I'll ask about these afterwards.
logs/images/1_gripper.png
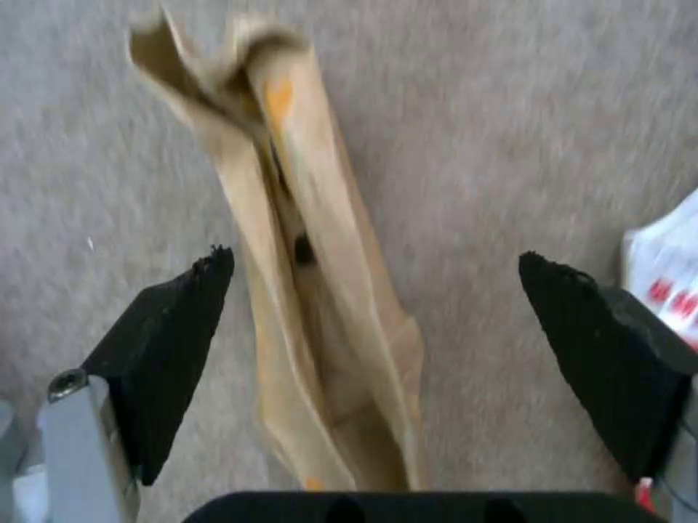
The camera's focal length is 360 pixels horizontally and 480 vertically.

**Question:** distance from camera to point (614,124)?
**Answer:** It's about 17.8 cm away.

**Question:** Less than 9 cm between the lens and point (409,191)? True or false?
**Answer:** False.

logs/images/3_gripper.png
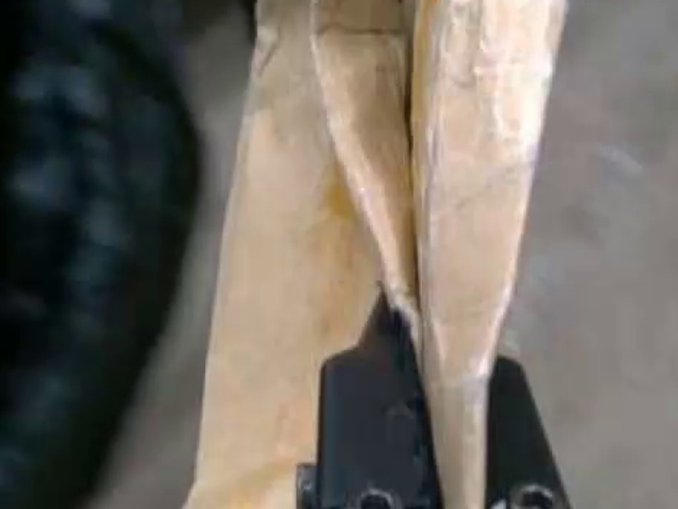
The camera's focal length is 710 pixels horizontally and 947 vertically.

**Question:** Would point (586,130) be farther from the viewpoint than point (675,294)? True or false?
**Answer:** True.

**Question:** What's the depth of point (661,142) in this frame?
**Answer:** That's 78.1 cm.

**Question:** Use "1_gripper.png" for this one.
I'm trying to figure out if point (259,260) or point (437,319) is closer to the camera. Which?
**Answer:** Point (259,260) is closer to the camera.

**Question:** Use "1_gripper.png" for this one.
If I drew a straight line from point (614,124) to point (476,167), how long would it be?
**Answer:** 6.9 cm

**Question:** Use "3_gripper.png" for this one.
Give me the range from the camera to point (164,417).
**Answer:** 67.9 cm from the camera.

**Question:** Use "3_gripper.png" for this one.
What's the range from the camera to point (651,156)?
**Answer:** It's about 77.1 cm away.

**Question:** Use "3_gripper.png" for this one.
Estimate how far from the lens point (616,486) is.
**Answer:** 55.0 cm from the camera.

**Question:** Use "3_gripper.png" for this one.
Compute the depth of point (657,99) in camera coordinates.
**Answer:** About 82.5 cm.

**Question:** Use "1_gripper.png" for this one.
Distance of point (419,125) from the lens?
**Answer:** 19.2 cm, roughly.

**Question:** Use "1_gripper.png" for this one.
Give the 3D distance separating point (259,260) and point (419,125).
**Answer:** It comes to 10.4 cm.

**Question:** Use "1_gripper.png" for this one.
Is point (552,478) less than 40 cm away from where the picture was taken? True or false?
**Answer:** True.

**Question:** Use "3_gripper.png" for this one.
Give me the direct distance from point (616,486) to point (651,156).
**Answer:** approx 33.2 cm

